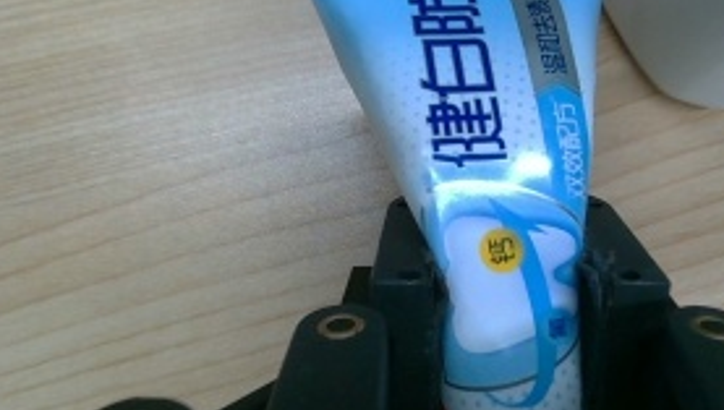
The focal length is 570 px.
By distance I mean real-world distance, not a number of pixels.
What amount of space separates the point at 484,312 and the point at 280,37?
98 mm

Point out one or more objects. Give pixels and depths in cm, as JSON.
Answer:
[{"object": "blue-and-white toothpaste tube", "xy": [479, 137], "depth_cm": 8.1}]

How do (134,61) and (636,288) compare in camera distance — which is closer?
(636,288)

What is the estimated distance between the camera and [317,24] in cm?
14.9

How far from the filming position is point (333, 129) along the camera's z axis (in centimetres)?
14.3

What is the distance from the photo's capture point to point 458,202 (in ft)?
0.266

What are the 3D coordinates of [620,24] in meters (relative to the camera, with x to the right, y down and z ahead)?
(0.061, -0.043, 0.127)

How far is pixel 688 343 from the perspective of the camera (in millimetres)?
63

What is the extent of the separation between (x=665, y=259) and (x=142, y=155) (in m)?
0.130

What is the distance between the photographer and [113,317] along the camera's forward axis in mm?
141

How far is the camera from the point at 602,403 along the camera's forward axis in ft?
0.250

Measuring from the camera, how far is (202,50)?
0.151 metres

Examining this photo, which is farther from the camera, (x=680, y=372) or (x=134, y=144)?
(x=134, y=144)

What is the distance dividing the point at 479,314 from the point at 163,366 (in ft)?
0.286

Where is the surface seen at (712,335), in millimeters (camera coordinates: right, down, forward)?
(43, 16, 65)

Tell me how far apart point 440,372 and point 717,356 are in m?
0.037

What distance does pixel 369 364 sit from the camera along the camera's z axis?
65 millimetres
